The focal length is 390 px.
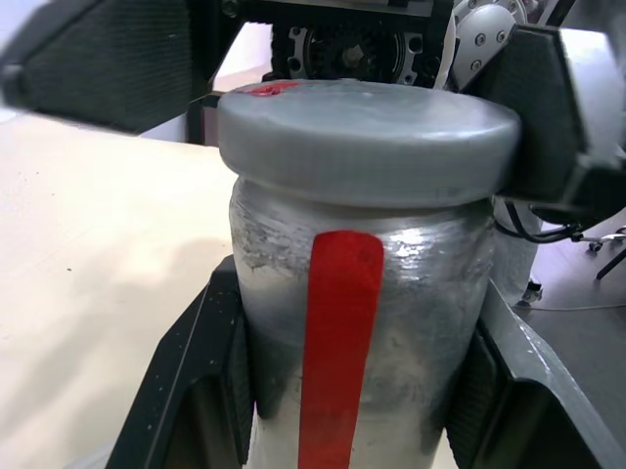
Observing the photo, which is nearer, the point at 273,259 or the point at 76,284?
the point at 273,259

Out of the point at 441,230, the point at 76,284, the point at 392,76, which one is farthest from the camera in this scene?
the point at 76,284

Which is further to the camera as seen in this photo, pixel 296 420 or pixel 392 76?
pixel 392 76

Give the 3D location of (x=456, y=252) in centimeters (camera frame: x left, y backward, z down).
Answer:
(-2.2, -5.8, 0.2)

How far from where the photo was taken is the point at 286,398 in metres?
0.067

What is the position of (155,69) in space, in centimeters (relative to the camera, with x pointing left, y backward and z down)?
(2.9, -7.2, -3.1)

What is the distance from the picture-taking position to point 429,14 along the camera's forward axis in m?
0.106

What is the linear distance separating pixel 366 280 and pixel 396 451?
3.6cm

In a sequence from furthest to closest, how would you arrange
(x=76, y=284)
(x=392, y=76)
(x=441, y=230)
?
(x=76, y=284), (x=392, y=76), (x=441, y=230)

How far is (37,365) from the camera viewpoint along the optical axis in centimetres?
25.8

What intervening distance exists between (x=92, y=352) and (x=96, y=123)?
0.260 metres

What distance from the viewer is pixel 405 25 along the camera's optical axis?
0.359 ft

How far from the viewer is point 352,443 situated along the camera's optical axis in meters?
0.067

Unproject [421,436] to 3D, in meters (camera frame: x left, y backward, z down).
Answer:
(-0.020, -0.070, 0.036)

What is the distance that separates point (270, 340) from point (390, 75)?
9.5 cm

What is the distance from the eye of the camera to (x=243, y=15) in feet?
0.343

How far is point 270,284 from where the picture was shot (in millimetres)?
60

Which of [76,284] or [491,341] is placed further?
[76,284]

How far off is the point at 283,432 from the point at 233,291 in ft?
0.090

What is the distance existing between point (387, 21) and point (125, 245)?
362mm

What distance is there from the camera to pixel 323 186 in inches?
2.08

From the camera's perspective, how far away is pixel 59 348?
272 millimetres
